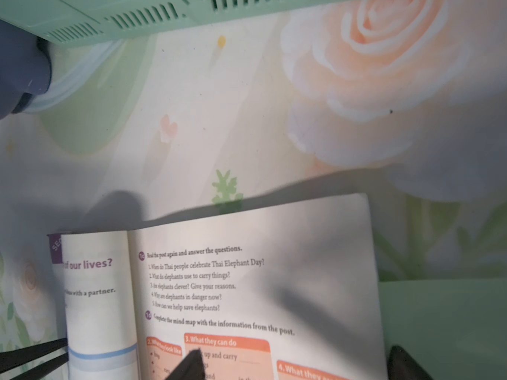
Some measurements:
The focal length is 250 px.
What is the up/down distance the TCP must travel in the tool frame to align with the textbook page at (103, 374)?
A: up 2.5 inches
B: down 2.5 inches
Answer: B: down 2.5 inches
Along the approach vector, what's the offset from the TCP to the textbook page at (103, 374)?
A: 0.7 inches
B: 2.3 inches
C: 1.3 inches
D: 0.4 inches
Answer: C: 1.3 inches
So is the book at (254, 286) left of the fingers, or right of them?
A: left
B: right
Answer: A: left
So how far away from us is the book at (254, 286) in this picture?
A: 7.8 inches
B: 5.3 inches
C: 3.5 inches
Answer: B: 5.3 inches
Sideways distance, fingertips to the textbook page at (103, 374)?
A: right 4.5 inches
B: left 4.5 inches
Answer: B: left 4.5 inches
